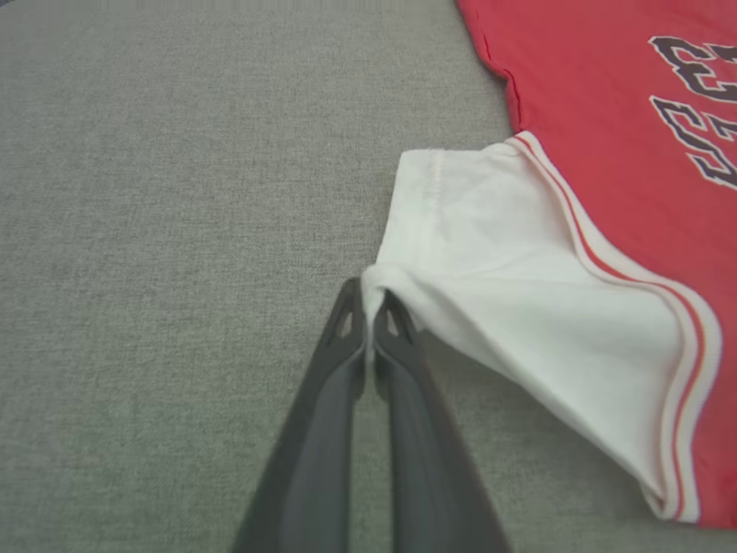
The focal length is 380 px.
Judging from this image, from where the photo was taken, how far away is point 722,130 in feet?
0.661

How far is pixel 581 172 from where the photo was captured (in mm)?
174

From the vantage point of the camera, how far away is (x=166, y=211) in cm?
15.0

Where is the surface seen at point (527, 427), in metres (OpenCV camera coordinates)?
(0.052, 0.049, 0.125)

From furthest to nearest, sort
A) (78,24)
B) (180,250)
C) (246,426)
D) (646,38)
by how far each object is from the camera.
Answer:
(646,38), (78,24), (180,250), (246,426)

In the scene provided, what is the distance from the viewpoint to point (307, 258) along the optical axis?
0.144 meters

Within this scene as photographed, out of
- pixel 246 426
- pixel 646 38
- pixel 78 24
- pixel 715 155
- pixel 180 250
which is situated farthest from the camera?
pixel 646 38

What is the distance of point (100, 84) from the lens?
0.193 meters

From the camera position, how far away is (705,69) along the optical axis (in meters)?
0.238

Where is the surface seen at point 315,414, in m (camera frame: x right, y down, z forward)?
(-0.009, 0.024, 0.065)

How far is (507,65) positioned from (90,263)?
0.768 feet

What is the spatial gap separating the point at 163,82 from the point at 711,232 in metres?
0.276

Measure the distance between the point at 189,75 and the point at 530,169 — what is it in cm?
18.5

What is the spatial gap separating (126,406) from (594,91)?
269mm

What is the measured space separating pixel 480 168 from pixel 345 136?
6.5 cm

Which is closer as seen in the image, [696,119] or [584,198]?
[584,198]

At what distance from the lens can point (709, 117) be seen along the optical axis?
0.206 meters

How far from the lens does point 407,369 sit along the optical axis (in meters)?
0.076

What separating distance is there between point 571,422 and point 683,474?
0.039 m

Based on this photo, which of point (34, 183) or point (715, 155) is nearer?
point (34, 183)

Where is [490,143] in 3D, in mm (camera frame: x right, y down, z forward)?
(59, -65, 182)

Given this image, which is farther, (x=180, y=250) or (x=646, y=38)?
(x=646, y=38)

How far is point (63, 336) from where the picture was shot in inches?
4.85
